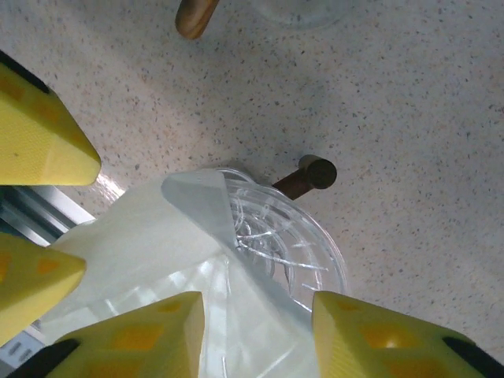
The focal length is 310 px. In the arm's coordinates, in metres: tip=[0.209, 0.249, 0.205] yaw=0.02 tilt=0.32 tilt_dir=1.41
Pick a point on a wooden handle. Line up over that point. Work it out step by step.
Wooden handle: pixel (194, 13)
Spot straight below the gripper: (244, 200)
Error right in the picture ≈ -0.032 m
Error up in the picture ≈ 0.137 m
Picture right, in the arm's axes = (cos(yaw), sin(yaw)) = (cos(0.02), sin(0.02)) = (1.000, 0.020)
Picture up, in the arm's axes = (-sin(yaw), cos(yaw)) = (-0.020, 1.000)
Move = error right × picture right + error up × picture up = -0.032 × (1.000, 0.020) + 0.137 × (-0.020, 1.000) = (-0.035, 0.136) m
Goal = tip + move = (0.209, 0.249) + (-0.035, 0.136) = (0.174, 0.385) m
Distance to move = √((-0.035)² + 0.136²) = 0.140 m
Lined up before moving (within 0.02 m)? 0.140 ≥ 0.02, so no
